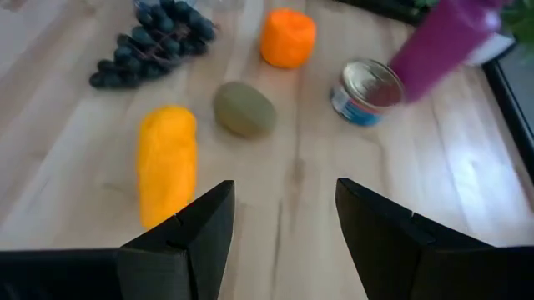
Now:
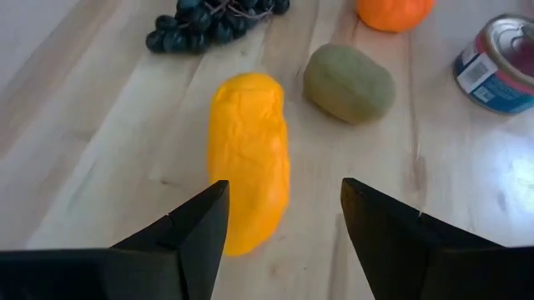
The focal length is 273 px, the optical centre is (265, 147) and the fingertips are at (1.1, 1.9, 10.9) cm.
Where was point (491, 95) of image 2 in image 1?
[350, 114]
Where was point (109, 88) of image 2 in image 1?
[59, 117]
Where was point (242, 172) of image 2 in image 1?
[158, 176]
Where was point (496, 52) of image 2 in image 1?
[350, 86]
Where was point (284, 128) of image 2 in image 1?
[193, 145]
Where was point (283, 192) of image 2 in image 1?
[187, 188]
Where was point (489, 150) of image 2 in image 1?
[349, 152]
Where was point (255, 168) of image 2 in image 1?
[168, 174]
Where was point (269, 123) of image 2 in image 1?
[180, 142]
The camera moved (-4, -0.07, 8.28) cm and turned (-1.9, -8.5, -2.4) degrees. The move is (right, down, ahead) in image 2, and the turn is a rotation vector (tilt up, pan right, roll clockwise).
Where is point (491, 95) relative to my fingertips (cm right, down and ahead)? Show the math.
Match in image 1: (350, 114)
Lens distortion: small
Corrected for the turn = (350, 114) rotated by (1.9, 8.5, 2.4) degrees = (399, 107)
Parallax in x = 399 - 491 = -92 px
Pixels from centre = 399 - 265 = 134 px
Depth = (focal length * move right - pixels from centre * move ahead) / parallax = (273 * (-4) - 134 * 8.28) / (-92) = (-1092 - 1109.52) / (-92) = -2201.52 / (-92) = 23.9 cm
Right of the camera ≈ 20.1 cm
Down from the camera ≈ -4.6 cm
From the fingertips = (right, down, depth) - fingertips = (20.1, -4.6, 23.9) - (1.1, 1.9, 10.9) = (19.0, -6.5, 13.0) cm
Between the fingers? no
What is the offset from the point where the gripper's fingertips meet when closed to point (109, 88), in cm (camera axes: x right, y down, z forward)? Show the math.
Match in image 1: (59, 117)
Lens distortion: small
Corrected for the turn = (59, 117) rotated by (1.9, 8.5, 2.4) degrees = (117, 104)
Parallax in y = 104 - 88 = 16 px
Pixels from centre = 104 - 147 = -43 px
Depth = (focal length * move down - pixels from centre * move ahead) / parallax = (273 * (-0.07) - (-43) * 8.28) / 16 = (-19.11 - (-356.04)) / 16 = 336.93 / 16 = 21.1 cm
Right of the camera = (x - centre x) * depth / focal length = (109 - 265) * 21.1 / 273 = -12.1 cm
Down from the camera = (y - centre y) * depth / focal length = (88 - 147) * 21.1 / 273 = -4.6 cm
From the fingertips = (right, down, depth) - fingertips = (-12.1, -4.6, 21.1) - (1.1, 1.9, 10.9) = (-13.2, -6.5, 10.2) cm
Between the fingers? no
